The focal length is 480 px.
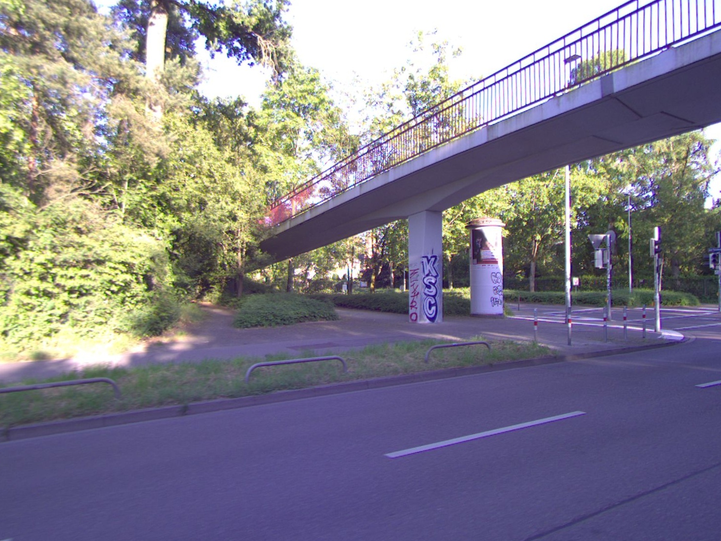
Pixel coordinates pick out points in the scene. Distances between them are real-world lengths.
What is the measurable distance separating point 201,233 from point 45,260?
22.6ft

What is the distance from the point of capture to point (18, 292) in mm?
9890

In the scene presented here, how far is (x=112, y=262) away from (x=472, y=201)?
62.4 feet

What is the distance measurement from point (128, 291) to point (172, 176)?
164 inches

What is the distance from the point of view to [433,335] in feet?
38.1

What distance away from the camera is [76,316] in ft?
35.5

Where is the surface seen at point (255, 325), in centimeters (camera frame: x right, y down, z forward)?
(-326, 165, 1476)

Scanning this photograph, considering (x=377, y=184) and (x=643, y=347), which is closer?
(x=643, y=347)

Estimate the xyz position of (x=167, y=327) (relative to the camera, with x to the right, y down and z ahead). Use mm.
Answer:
(-5739, 1624, 14084)

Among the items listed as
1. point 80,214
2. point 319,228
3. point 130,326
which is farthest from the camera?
point 319,228

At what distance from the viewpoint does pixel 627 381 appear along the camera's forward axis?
25.6 ft

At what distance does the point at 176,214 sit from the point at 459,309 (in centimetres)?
1275

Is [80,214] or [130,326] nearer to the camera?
[80,214]

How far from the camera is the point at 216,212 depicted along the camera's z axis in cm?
1902

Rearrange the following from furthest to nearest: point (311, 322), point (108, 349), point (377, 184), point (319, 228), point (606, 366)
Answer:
1. point (319, 228)
2. point (377, 184)
3. point (311, 322)
4. point (108, 349)
5. point (606, 366)

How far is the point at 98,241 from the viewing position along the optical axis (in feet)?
36.3

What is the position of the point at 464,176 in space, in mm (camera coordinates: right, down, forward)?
(3235, -2818, 15240)

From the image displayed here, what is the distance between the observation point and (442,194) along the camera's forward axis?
16329mm

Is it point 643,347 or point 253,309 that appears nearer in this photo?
point 643,347

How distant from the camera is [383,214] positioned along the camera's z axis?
19.2m

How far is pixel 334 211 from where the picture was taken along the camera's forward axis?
20.3m

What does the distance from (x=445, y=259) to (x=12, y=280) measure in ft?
159

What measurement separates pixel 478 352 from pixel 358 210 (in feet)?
35.5
